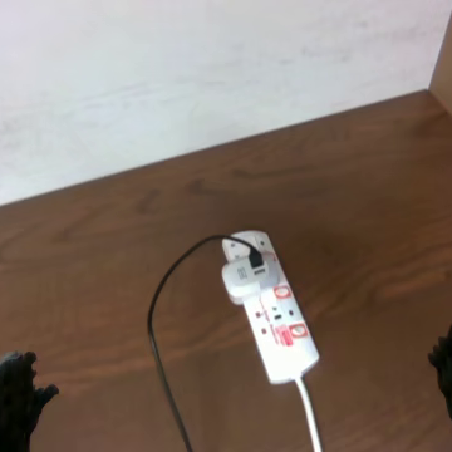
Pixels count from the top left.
For the fingers to line up with the white adapter block at (290, 355), the hand should shift 3 inches to the right.
To be level with the white adapter block at (290, 355), the gripper must still advance 12 inches.
